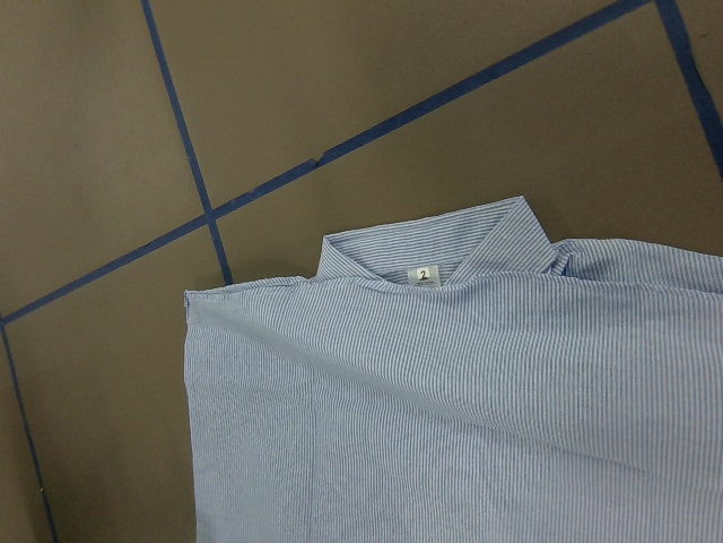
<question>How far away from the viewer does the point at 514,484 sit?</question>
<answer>~375 millimeters</answer>
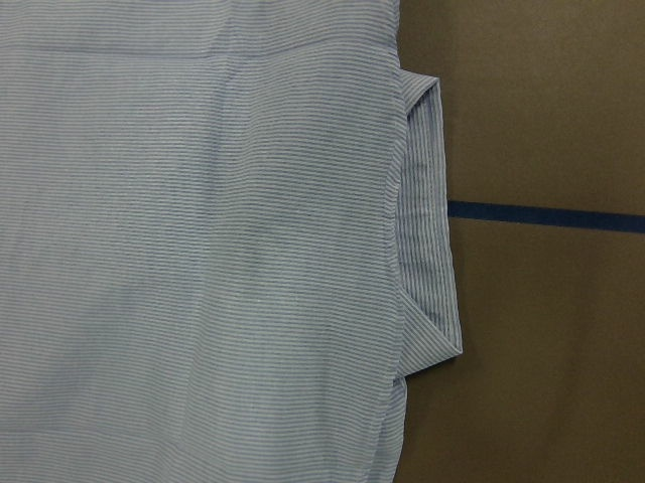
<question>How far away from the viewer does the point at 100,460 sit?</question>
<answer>~315 millimeters</answer>
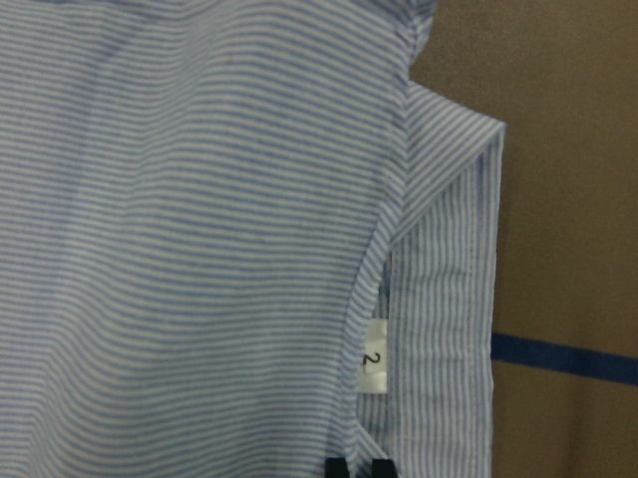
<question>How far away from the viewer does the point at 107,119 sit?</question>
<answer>~155 millimeters</answer>
